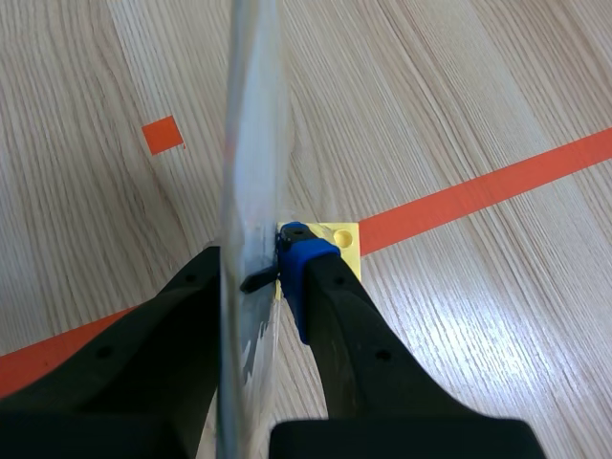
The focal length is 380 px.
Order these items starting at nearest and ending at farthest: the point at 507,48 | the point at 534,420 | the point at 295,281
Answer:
1. the point at 295,281
2. the point at 534,420
3. the point at 507,48

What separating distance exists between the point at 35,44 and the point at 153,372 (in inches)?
10.08

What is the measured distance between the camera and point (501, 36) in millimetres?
273

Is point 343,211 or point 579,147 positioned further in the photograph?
point 579,147

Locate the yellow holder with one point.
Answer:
(335, 240)

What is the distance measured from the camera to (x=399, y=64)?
257mm

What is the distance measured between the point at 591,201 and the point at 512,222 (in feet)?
0.205

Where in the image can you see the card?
(250,143)

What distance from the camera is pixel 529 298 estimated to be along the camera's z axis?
0.228 metres

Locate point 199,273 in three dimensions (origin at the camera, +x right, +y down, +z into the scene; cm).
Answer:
(-2.9, 1.2, 9.8)

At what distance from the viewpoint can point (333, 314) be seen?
80 millimetres

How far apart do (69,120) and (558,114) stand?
32.4 cm

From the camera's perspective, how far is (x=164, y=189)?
8.60 inches

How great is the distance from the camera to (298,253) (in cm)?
10.8

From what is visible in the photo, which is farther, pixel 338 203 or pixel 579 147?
pixel 579 147

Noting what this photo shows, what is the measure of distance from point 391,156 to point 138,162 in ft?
0.510

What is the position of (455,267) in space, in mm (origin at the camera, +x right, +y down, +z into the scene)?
(88, 24, 227)

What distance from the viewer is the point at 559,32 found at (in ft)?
0.919

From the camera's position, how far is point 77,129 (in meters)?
0.221
